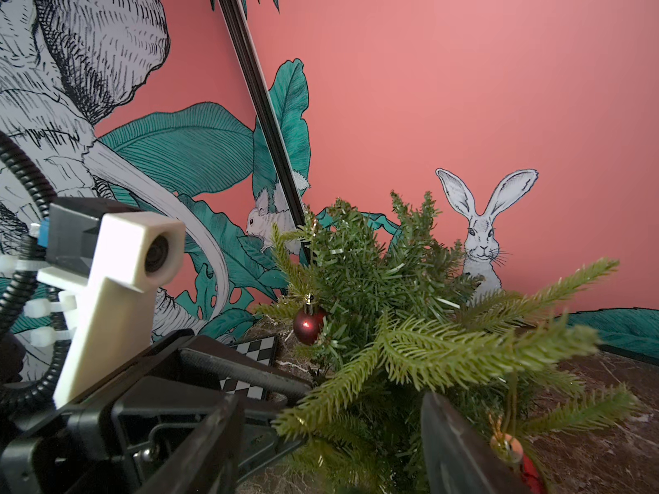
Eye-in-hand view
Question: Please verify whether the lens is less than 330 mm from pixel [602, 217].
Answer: Nope

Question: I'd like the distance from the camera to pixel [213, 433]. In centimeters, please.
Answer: 7.2 cm

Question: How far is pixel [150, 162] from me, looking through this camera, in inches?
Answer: 22.9 in

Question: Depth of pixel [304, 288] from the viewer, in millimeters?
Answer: 228 mm

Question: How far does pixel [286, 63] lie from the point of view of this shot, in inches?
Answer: 26.3 in

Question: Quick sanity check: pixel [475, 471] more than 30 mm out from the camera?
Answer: Yep

